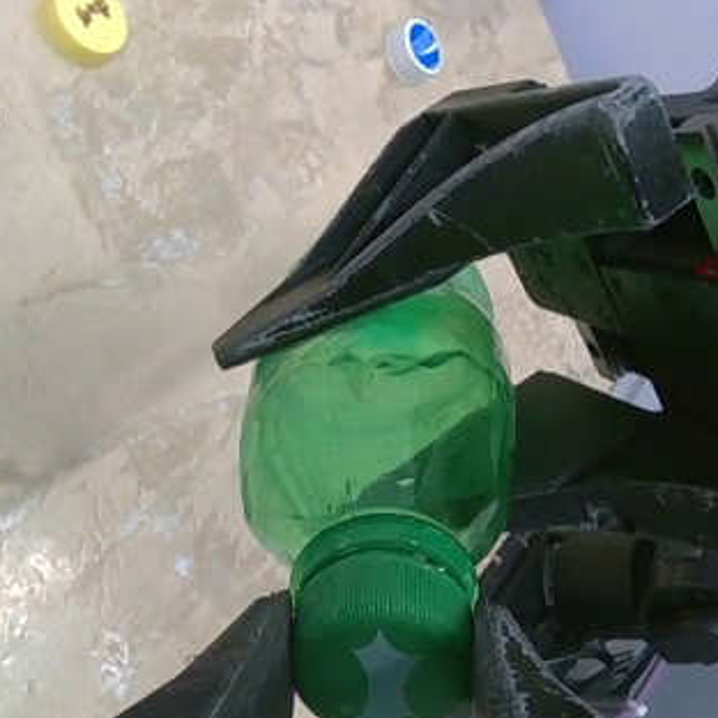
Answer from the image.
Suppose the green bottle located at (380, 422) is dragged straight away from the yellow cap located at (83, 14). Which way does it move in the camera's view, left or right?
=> right
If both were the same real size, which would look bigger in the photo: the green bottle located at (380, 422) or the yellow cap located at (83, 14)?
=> the green bottle
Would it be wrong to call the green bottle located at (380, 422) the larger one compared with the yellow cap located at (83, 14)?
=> no
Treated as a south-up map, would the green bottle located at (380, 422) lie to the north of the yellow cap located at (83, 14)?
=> yes
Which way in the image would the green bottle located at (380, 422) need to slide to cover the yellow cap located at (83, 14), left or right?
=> left
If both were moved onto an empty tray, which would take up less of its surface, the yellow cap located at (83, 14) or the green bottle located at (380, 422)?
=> the yellow cap
